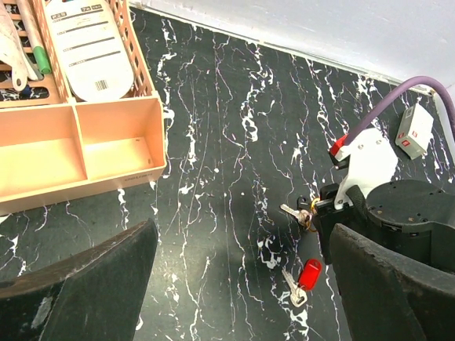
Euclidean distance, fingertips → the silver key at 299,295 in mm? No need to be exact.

About 304 mm straight-line.

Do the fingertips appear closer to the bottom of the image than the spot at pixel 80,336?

No.

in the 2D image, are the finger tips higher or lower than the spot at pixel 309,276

In the 2D image, the finger tips appear higher than the spot at pixel 309,276.

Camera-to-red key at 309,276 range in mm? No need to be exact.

Its depth is about 428 mm.

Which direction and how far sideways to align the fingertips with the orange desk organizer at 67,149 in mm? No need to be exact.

196 mm left, approximately.

